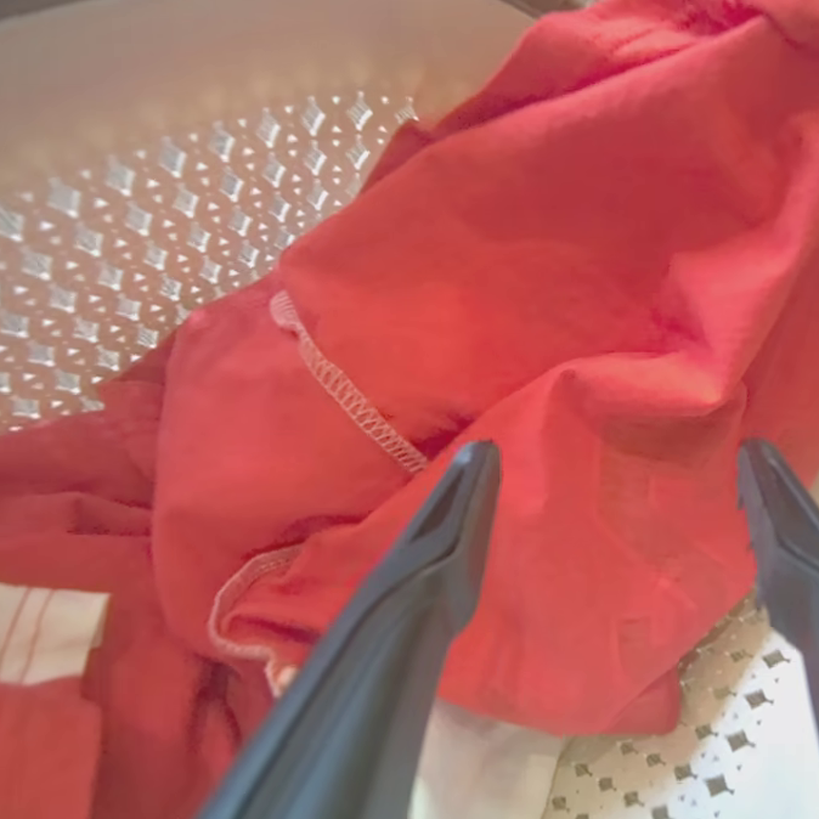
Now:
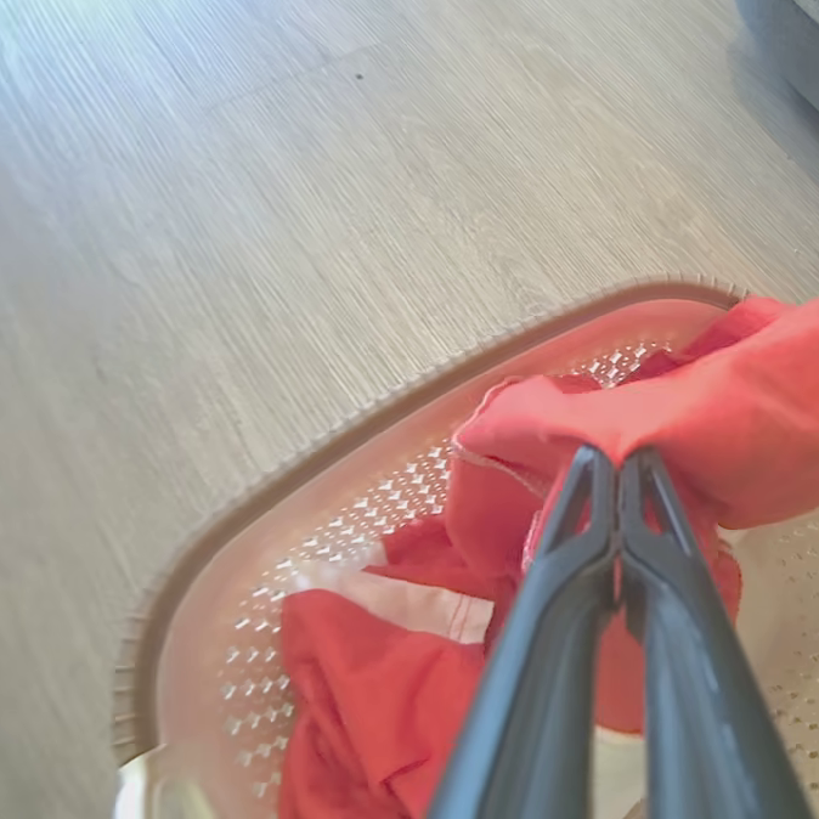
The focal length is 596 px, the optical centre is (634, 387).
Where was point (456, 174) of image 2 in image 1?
out of view
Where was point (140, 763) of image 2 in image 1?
out of view
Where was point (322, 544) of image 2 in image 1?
out of view
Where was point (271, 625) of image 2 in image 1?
out of view
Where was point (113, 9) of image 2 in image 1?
out of view
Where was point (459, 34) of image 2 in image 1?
out of view
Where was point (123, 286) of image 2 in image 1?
out of view
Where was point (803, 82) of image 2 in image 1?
out of view
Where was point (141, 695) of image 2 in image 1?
out of view
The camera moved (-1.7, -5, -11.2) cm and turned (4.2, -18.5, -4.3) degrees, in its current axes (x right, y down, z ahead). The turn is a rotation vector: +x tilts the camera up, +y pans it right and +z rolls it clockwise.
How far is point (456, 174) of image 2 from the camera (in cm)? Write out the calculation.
Same point in image 1: out of view, so can't triangulate
Depth: about 46.1 cm
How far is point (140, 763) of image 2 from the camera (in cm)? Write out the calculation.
Same point in image 1: out of view, so can't triangulate
Depth: about 17.8 cm
